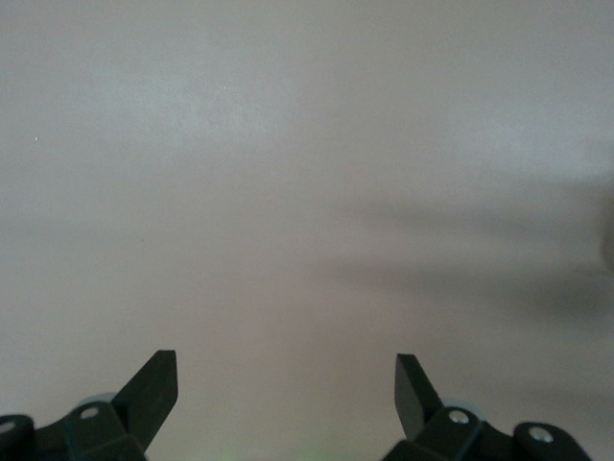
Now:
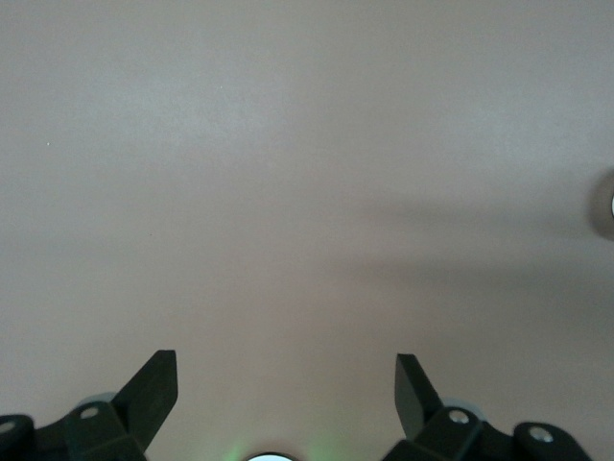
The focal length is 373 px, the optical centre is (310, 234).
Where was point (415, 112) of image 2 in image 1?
[424, 120]
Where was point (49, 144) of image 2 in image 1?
[41, 141]
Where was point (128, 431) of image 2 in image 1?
on the gripper
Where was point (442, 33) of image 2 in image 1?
[455, 38]
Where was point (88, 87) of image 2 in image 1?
[84, 83]
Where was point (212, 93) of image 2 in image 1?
[214, 93]
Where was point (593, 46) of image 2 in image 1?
[609, 57]
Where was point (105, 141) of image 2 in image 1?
[100, 140]
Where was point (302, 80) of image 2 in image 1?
[308, 82]
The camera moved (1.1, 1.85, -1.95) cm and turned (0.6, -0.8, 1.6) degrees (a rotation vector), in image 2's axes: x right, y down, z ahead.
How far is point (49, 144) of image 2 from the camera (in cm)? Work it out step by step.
Match in image 1: (41, 141)
Lens distortion: small
With the camera's turn undone = (41, 141) rotated by (-0.6, 0.8, -1.6) degrees = (47, 153)
Shift in y = 153 - 144 = 9 px, too small to triangulate
Estimated depth: about 57.6 cm
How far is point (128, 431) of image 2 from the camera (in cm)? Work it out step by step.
Match in image 1: it moves with the camera, so can't triangulate
Estimated depth: about 11.8 cm
